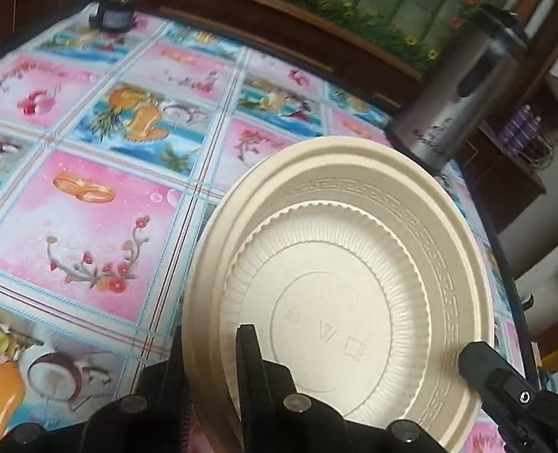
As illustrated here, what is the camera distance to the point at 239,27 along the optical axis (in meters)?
1.111

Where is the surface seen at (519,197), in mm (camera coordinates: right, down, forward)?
(1155, -149, 1409)

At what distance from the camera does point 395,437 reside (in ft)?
0.220

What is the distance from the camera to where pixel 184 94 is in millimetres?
395

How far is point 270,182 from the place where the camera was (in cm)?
12.2

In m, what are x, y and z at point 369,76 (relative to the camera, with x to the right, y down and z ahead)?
(0.358, -0.562, 1.240)

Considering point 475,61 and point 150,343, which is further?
point 475,61

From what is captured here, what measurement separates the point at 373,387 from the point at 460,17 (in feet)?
4.969

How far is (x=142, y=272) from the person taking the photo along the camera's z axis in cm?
23.2

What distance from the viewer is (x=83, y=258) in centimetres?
21.7

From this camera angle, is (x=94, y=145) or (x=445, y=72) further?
(x=445, y=72)

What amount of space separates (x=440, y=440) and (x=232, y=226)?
0.127m

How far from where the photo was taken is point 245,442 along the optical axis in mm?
73

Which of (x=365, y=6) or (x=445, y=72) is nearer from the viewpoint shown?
(x=445, y=72)

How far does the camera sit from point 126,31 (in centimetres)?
45.4

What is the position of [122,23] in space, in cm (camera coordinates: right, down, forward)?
(-21.9, -31.1, 43.4)

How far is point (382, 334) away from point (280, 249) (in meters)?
0.071

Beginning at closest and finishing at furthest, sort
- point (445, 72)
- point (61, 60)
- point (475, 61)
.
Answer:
point (61, 60) → point (475, 61) → point (445, 72)

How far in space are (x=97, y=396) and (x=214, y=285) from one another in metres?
0.136

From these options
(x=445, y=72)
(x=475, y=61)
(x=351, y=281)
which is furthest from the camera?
(x=445, y=72)

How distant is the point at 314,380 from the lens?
5.87 inches

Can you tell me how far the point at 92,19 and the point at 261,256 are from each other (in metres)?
0.501

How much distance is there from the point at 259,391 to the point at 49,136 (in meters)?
0.301
